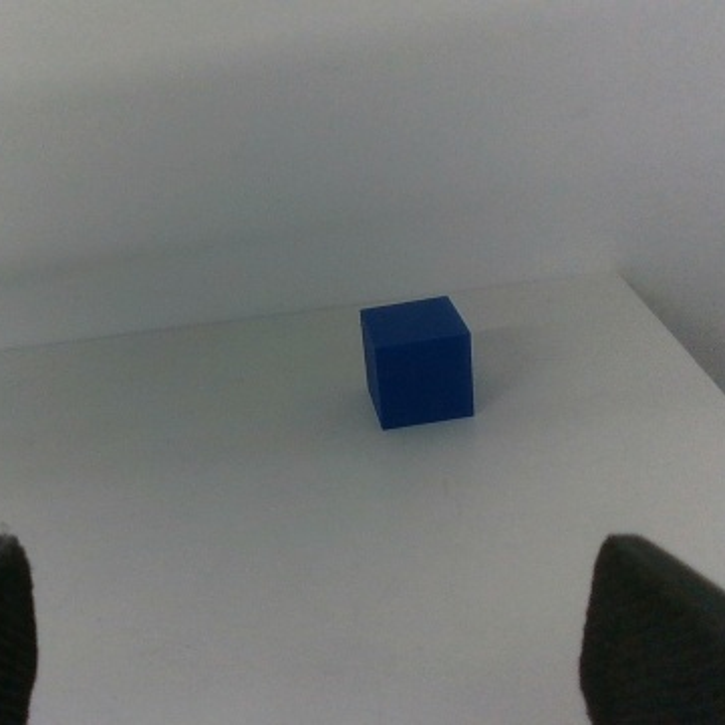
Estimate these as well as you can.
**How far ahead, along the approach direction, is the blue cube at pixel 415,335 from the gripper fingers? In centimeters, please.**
34.6cm

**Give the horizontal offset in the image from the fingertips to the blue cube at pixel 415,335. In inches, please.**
2.8in to the right

